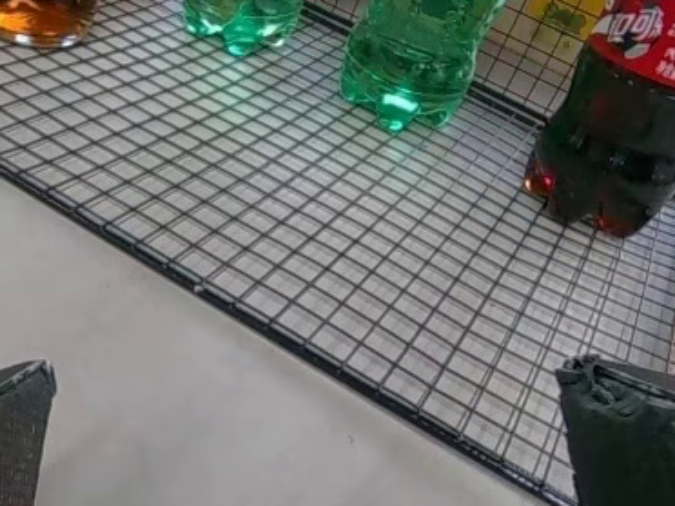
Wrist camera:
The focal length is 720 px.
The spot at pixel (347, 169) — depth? 13 inches
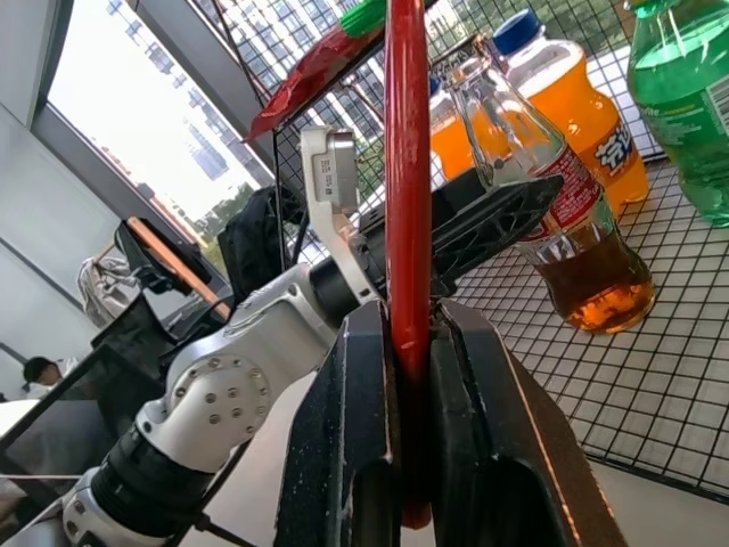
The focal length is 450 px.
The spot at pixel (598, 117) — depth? 11 inches
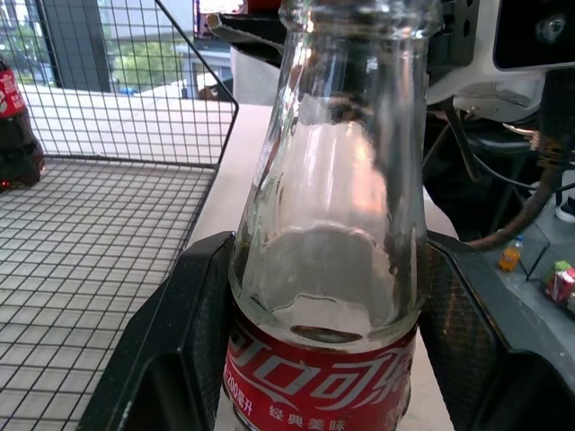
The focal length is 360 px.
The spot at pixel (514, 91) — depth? 8 inches
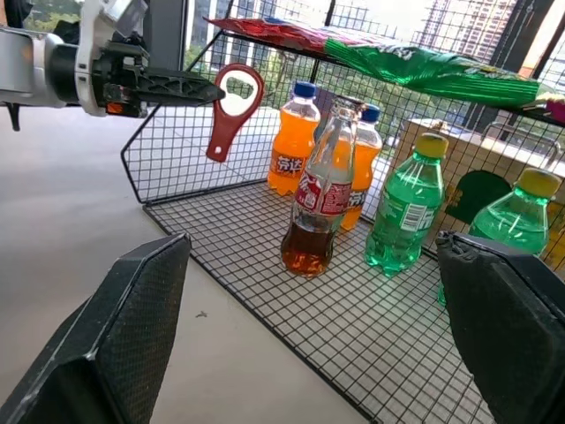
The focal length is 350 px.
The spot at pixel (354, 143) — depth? 12 inches
